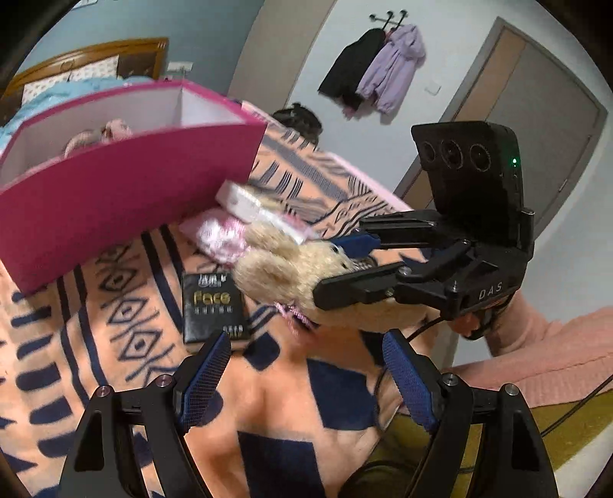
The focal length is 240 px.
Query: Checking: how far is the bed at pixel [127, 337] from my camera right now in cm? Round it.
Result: About 13 centimeters.
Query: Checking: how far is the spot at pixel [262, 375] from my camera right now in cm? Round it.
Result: About 16 centimeters.
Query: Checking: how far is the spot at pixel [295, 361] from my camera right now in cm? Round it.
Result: About 18 centimeters.
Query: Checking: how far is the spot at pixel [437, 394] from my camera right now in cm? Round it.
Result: About 6 centimeters.
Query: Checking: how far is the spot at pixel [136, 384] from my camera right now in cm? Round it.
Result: About 12 centimeters.
